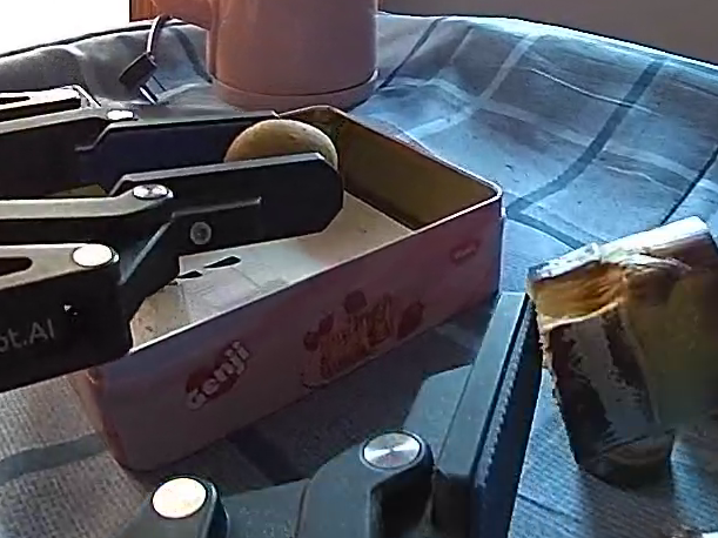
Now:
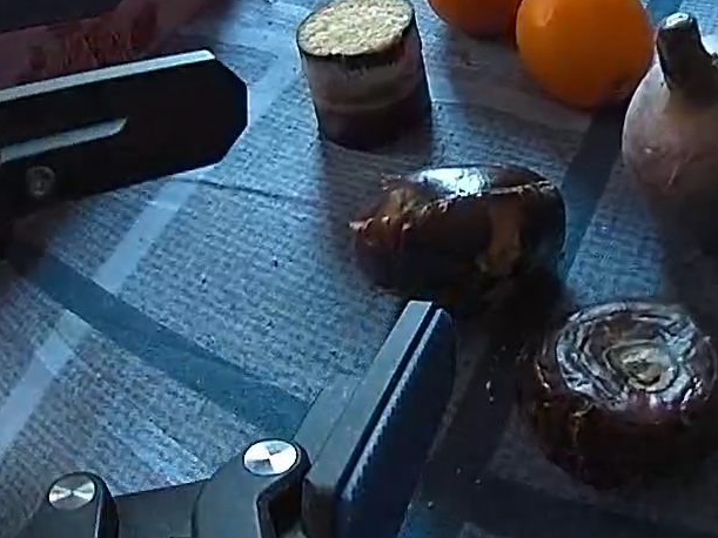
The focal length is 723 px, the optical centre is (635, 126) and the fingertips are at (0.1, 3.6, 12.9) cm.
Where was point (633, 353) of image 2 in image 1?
out of view
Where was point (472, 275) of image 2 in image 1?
out of view
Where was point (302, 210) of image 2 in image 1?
[572, 525]
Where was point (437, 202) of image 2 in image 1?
out of view
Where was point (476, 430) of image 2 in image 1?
out of view
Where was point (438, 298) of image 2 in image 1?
out of view
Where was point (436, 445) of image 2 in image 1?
out of view
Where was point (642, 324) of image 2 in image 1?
out of view
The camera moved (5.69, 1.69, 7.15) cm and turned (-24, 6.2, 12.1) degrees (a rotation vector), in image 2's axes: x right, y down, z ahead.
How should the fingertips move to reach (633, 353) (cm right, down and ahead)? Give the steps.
Match in image 1: out of view, so can't triangulate
Depth by eye ~ 11.8 cm
Right of the camera = (x - centre x) * depth / focal length = (633 - 635) * 11.8 / 723 = 0.0 cm
Down from the camera = (y - centre y) * depth / focal length = (353 - 126) * 11.8 / 723 = 3.7 cm
Offset = (right, down, depth) - fingertips = (0.0, 3.7, 11.8) - (0.1, 3.6, 12.9) = (-0.1, 0.1, -1.1) cm
Would closing now pinch that exact spot? yes
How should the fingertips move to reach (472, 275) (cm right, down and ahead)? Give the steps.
Match in image 1: out of view, so can't triangulate
Depth by eye ~ 12.6 cm
Right of the camera = (x - centre x) * depth / focal length = (472 - 635) * 12.6 / 723 = -2.8 cm
Down from the camera = (y - centre y) * depth / focal length = (275 - 126) * 12.6 / 723 = 2.6 cm
Offset = (right, down, depth) - fingertips = (-2.8, 2.6, 12.6) - (0.1, 3.6, 12.9) = (-2.9, -1.0, -0.3) cm
Would closing now pinch that exact spot? maybe
